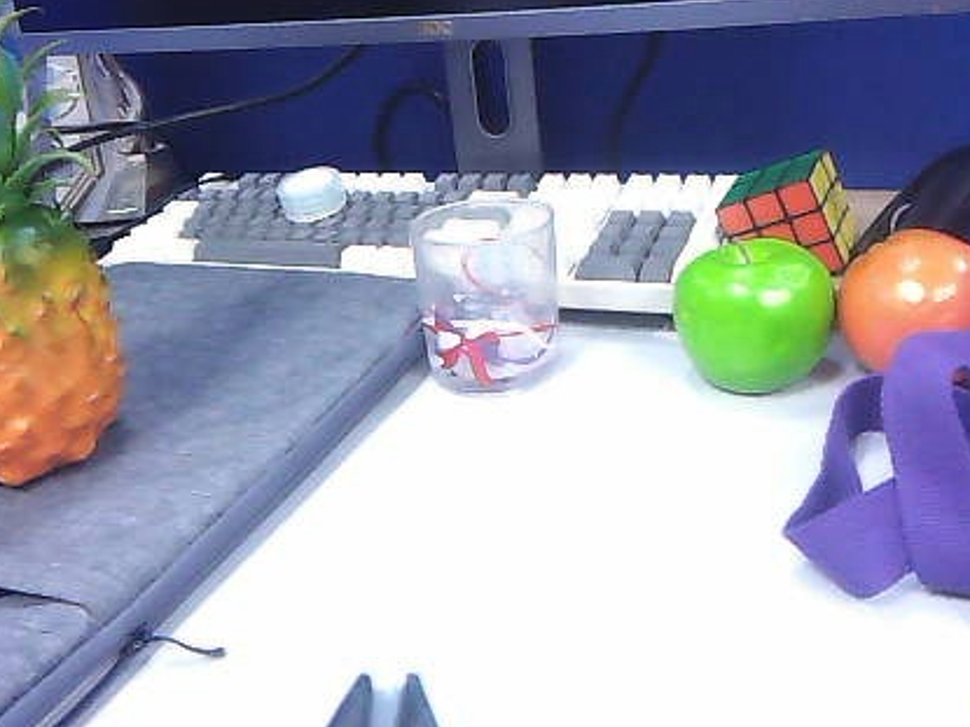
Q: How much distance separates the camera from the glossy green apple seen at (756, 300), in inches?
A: 20.5
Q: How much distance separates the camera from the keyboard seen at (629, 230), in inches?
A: 26.1
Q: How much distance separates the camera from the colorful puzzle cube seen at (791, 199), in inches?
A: 23.8
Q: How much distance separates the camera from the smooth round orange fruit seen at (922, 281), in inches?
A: 19.7
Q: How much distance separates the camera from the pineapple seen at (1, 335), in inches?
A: 18.2
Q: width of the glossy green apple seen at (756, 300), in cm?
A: 7.7
